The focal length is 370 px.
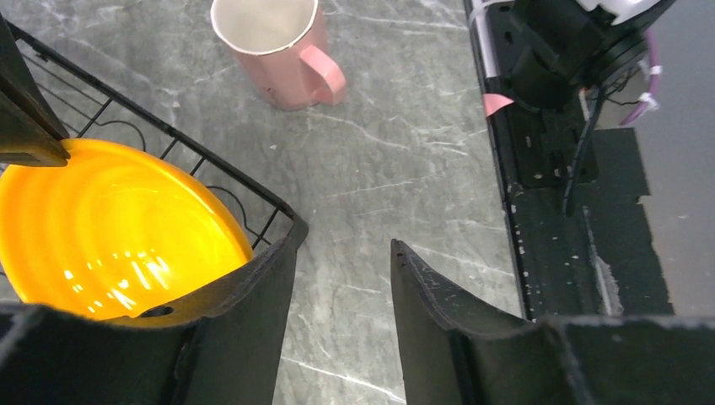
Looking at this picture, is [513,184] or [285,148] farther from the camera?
[285,148]

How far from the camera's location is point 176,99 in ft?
1.28

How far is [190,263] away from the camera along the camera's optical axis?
6.66 inches

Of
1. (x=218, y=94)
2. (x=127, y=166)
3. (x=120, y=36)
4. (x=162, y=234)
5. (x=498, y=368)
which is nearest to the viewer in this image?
(x=498, y=368)

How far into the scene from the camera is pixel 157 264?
0.573 ft

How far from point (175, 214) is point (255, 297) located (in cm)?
9.3

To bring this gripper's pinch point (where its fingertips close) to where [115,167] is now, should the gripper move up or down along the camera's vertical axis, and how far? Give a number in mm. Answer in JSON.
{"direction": "up", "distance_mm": 33}

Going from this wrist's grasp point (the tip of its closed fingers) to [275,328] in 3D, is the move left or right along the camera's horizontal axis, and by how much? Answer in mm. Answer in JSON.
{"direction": "left", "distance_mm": 19}

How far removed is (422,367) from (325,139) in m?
0.31

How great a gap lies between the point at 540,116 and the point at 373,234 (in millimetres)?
194

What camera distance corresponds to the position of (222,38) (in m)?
0.27

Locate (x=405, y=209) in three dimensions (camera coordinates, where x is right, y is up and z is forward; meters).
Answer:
(0.046, -0.005, 0.341)

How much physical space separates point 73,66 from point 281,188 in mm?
252

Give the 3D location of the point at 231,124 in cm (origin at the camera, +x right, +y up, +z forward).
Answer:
(-13.0, 8.3, 37.7)

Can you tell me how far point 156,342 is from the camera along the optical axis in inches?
1.88

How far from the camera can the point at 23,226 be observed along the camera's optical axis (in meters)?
0.16

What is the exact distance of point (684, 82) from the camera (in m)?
0.35

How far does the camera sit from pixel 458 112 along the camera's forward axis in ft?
1.18

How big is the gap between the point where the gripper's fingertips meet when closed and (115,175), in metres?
0.10

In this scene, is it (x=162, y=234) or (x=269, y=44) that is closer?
(x=162, y=234)

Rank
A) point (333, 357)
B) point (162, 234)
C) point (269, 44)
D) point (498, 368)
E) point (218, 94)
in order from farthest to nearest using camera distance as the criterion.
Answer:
point (218, 94) > point (269, 44) > point (333, 357) > point (162, 234) > point (498, 368)

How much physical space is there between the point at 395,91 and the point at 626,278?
0.886ft

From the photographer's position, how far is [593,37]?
0.22 m

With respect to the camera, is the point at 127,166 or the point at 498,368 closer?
the point at 498,368

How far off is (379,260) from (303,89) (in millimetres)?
167

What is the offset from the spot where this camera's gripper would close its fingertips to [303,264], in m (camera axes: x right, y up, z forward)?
(-0.043, -0.038, 0.187)

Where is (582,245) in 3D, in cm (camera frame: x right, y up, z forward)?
(20.0, -3.6, 32.0)
